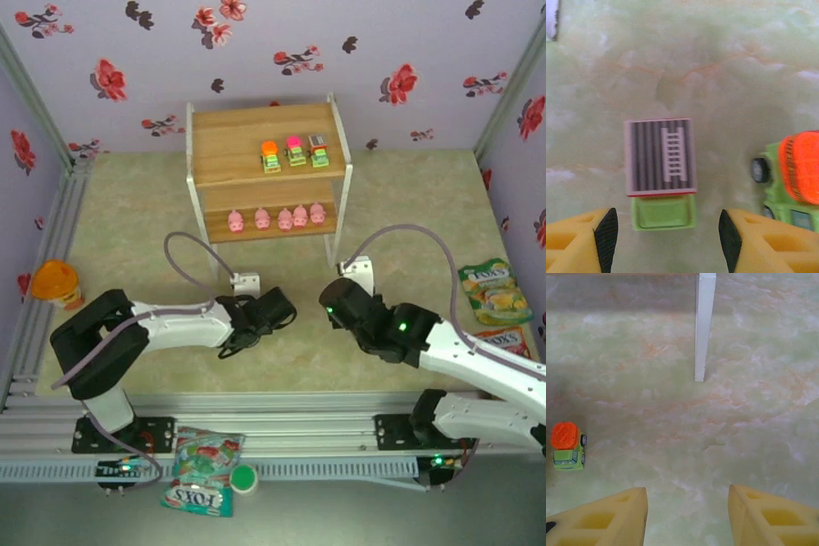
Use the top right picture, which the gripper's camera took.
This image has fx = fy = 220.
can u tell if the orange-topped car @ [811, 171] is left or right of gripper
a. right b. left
a. right

